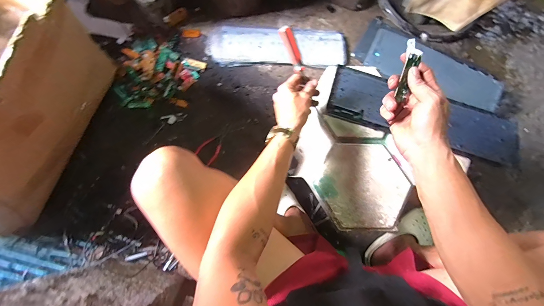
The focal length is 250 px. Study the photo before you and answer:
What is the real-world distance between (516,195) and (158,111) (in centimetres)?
117.7

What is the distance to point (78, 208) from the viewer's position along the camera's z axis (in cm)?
67.6

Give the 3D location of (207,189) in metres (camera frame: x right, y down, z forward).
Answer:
(-0.099, 0.056, 0.380)

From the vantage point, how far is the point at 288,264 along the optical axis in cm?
45.1

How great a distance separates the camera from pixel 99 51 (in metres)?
0.674

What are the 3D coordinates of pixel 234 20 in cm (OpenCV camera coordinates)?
(-13.4, -46.9, 87.7)

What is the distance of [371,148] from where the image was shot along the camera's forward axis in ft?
1.815

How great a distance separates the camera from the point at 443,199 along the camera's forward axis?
0.340 meters

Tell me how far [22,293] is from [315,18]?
1048 mm

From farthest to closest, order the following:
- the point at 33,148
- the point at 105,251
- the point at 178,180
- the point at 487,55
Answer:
the point at 487,55
the point at 105,251
the point at 33,148
the point at 178,180

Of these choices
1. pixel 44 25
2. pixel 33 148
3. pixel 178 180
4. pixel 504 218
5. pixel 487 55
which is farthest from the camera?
pixel 487 55

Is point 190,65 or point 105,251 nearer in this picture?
point 105,251

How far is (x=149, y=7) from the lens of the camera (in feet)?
2.500

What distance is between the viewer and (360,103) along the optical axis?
56.3 cm

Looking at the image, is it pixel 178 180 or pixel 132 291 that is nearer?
pixel 178 180

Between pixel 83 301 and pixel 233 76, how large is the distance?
0.693 metres

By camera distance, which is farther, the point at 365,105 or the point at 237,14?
the point at 237,14

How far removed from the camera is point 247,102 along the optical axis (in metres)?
0.830

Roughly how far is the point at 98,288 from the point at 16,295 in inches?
4.67

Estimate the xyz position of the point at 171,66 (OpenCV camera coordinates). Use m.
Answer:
(-0.335, -0.288, 0.823)

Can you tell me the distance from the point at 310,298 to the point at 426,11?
983mm

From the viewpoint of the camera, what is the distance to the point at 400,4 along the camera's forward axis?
92.7 centimetres

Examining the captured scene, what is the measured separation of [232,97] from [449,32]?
32.12 inches
